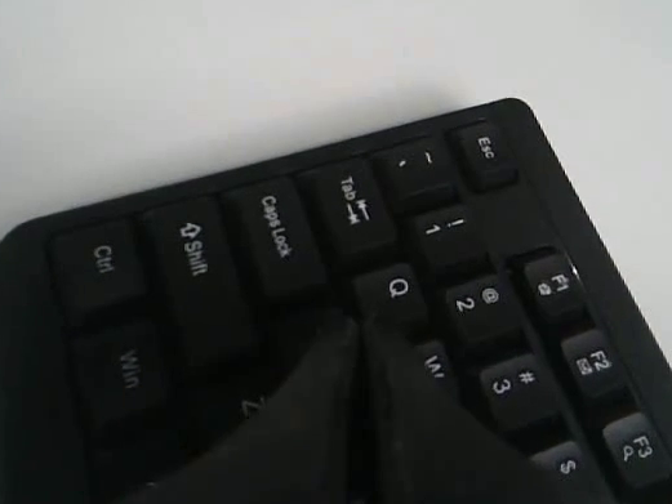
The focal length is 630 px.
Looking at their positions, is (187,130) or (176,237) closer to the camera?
(176,237)

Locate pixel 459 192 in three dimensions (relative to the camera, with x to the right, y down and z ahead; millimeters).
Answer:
(31, -15, 155)

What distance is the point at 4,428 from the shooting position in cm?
13.1

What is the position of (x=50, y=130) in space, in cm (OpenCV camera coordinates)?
(-7.3, -3.1, 16.5)

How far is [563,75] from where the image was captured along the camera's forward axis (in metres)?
0.193

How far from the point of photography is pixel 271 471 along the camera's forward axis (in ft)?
0.221

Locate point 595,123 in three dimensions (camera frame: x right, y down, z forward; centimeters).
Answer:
(7.8, -3.9, 18.8)

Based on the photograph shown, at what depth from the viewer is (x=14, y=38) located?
0.173m

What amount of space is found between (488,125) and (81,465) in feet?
0.393

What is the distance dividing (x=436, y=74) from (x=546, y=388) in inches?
3.83

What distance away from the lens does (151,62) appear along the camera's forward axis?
17.6cm

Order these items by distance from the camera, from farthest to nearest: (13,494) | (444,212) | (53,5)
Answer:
(53,5) → (444,212) → (13,494)

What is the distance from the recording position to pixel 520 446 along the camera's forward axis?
0.440ft

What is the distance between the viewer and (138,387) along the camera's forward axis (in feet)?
0.430

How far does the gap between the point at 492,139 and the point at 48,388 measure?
0.380 feet

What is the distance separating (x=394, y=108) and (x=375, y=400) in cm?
11.4

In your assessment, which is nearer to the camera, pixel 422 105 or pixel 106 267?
pixel 106 267

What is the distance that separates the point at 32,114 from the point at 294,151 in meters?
0.068

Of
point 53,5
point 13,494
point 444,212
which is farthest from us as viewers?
point 53,5

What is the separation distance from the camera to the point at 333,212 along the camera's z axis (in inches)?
5.85

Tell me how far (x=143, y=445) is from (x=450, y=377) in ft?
0.209

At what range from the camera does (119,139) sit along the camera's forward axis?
0.546ft

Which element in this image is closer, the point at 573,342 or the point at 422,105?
the point at 573,342
